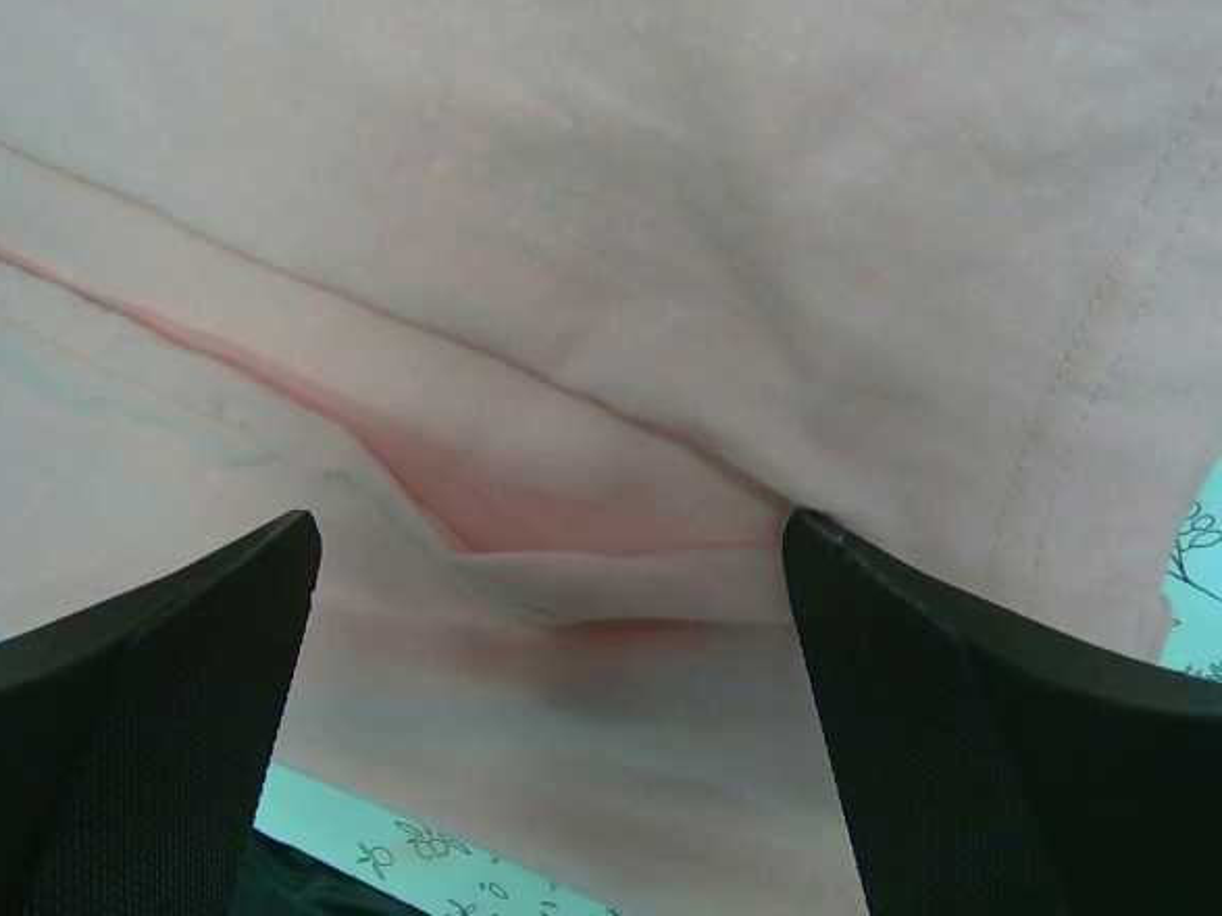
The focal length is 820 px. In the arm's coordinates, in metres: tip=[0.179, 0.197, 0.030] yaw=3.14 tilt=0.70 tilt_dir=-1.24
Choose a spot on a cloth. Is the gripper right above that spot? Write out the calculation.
Cloth: pixel (558, 250)
Where the gripper would land: (574, 500)
Offset right in the picture ≈ -0.003 m
Offset up in the picture ≈ 0.049 m
Picture right, in the arm's axes = (cos(yaw), sin(yaw)) = (cos(3.14), sin(3.14)) = (-1.000, 0.002)
Picture up, in the arm's axes = (-sin(yaw), cos(yaw)) = (-0.002, -1.000)
Move = offset right × picture right + offset up × picture up = -0.003 × (-1.000, 0.002) + 0.049 × (-0.002, -1.000) = (0.003, -0.049) m
New position = tip + move = (0.179, 0.197) + (0.003, -0.049) = (0.182, 0.148) m
Distance to move = √(0.003² + (-0.049)²) = 0.049 m
Lined up (within 0.02 m)? 0.049 ≥ 0.02, so no
